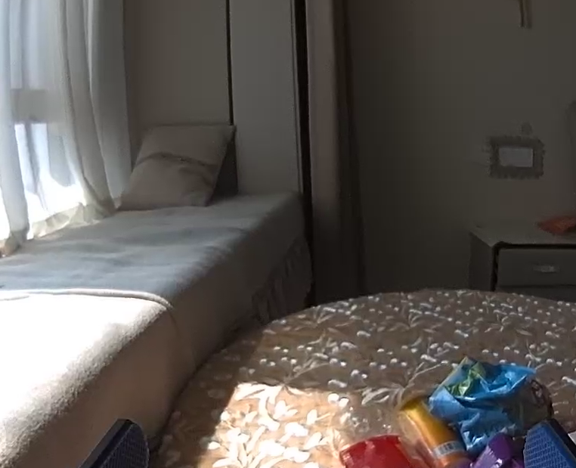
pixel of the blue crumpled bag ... (484,399)
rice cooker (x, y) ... Not found
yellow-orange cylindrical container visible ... Yes
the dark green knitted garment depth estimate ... Not in frame
